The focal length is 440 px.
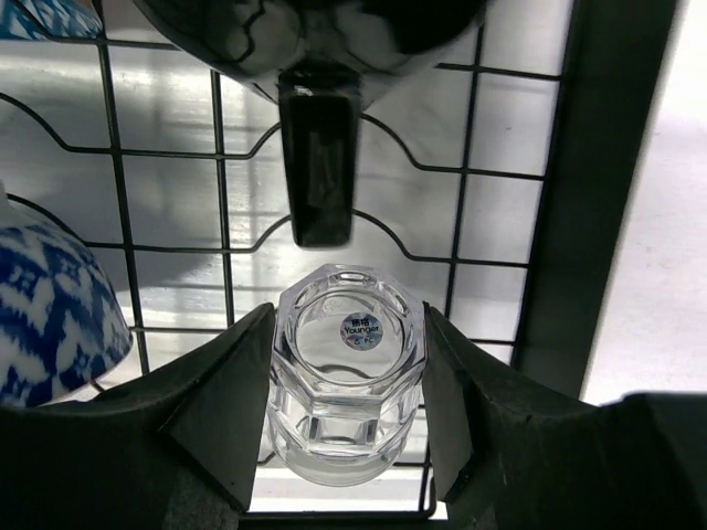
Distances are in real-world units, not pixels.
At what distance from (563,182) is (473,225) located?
0.042 m

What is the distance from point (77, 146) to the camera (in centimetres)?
17.4

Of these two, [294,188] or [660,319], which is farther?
[660,319]

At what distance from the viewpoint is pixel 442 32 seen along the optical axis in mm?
66

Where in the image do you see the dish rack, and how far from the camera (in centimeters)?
(563, 189), 16.3 centimeters

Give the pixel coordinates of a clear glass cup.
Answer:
(346, 380)

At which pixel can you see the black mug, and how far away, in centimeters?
[319, 27], 6.0 centimeters

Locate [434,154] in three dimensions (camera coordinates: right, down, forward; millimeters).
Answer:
(30, -46, 182)

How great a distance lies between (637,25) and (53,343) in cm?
18.5

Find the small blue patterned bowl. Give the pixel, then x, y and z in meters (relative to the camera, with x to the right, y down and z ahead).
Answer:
[44, 319], at (-0.085, 0.015, 0.114)

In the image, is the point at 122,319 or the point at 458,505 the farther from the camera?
the point at 122,319

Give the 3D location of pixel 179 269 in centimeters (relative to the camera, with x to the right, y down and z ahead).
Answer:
(-8.1, 0.3, 19.3)

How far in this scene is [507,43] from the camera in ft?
0.551

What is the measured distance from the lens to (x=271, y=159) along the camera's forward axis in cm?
17.7

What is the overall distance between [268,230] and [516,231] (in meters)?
0.110

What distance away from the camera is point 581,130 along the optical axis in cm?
15.3

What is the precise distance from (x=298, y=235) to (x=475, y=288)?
0.387 ft

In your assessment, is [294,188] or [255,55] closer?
[255,55]

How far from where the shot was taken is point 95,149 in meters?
0.175

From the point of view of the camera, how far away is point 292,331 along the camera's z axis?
0.137 meters

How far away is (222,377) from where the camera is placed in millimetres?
94
